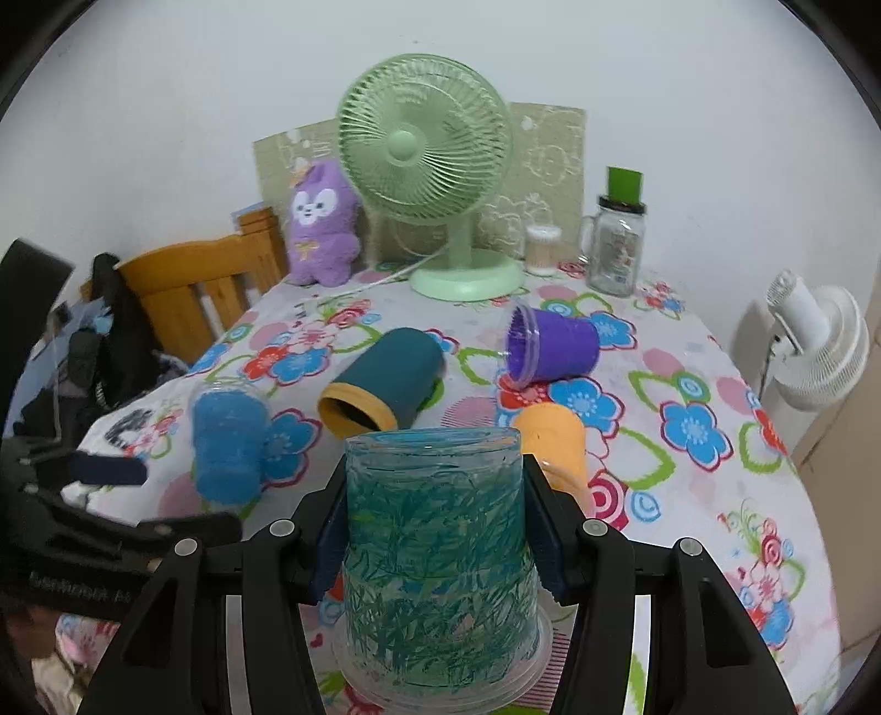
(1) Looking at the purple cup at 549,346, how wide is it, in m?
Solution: 0.060 m
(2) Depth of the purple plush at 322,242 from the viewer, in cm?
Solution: 49.2 cm
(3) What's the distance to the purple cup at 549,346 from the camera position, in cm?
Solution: 26.6 cm
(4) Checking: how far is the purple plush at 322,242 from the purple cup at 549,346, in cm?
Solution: 40.4 cm
